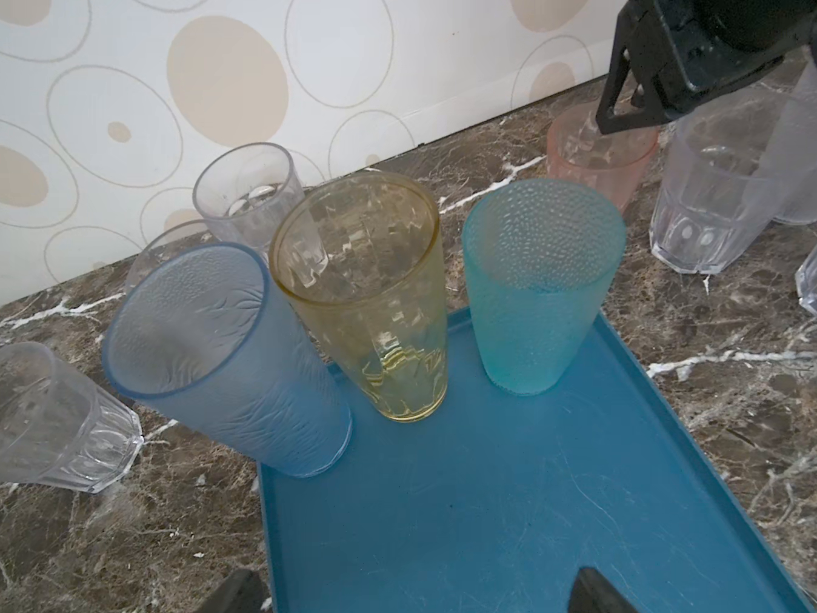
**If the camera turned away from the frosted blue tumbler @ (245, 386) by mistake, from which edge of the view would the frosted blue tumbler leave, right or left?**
left

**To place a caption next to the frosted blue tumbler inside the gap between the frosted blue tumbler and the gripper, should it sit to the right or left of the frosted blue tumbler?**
right

